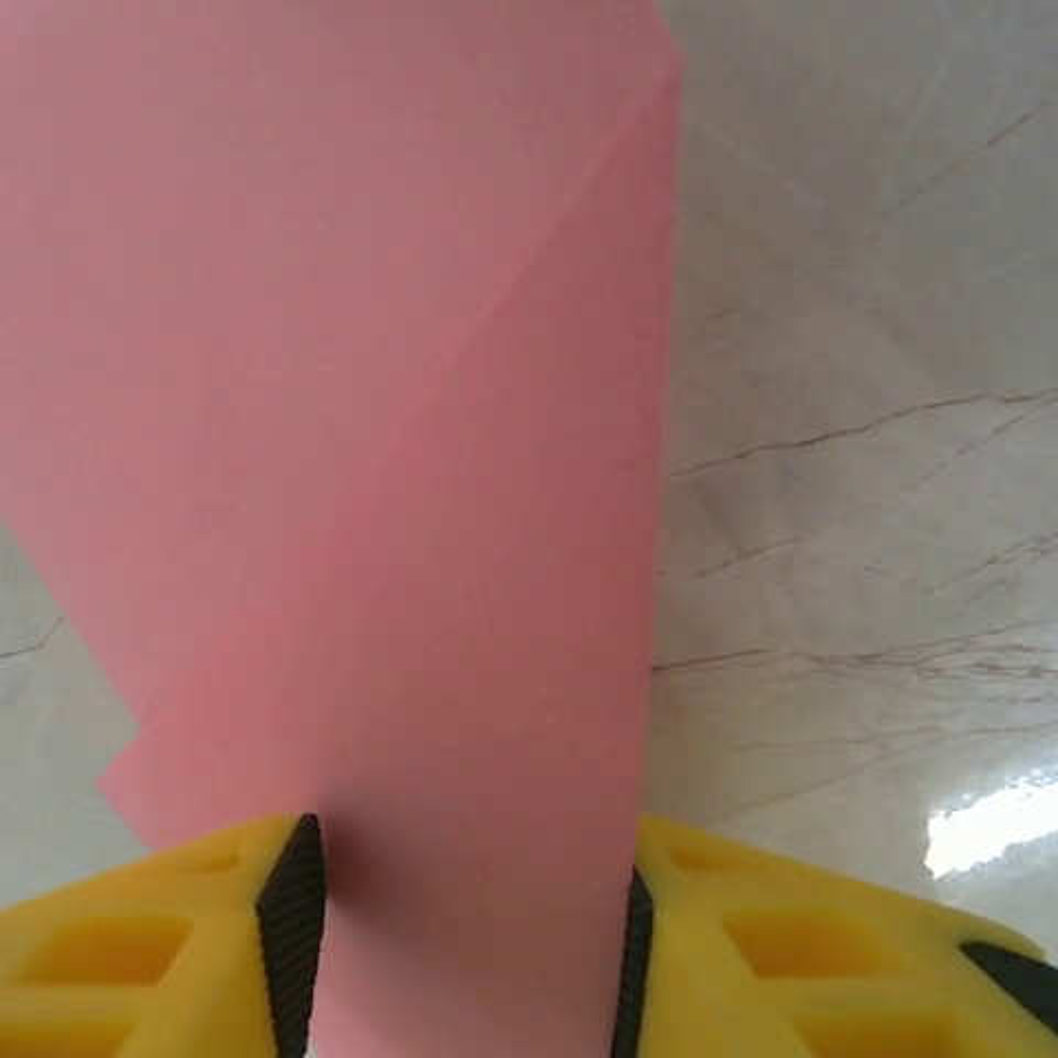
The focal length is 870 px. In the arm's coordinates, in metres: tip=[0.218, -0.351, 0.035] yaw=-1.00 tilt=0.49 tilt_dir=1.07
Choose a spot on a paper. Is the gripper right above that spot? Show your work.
Paper: at (274, 298)
Where the gripper would land: (482, 810)
Error right in the picture ~ -0.027 m
Error up in the picture ~ 0.065 m
Picture right, in the arm's axes = (cos(yaw), sin(yaw)) = (cos(-1.00), sin(-1.00)) = (0.540, -0.841)
Picture up, in the arm's axes = (-sin(yaw), cos(yaw)) = (0.841, 0.540)
Move = error right * picture right + error up * picture up = -0.027 * (0.540, -0.841) + 0.065 * (0.841, 0.540) = (0.040, 0.058) m
Target = tip + move = (0.218, -0.351) + (0.040, 0.058) = (0.258, -0.293) m
Distance to move = sqrt(0.040**2 + 0.058**2) = 0.070 m
Lined up (within 0.02 m)? 0.070 >= 0.02, so no
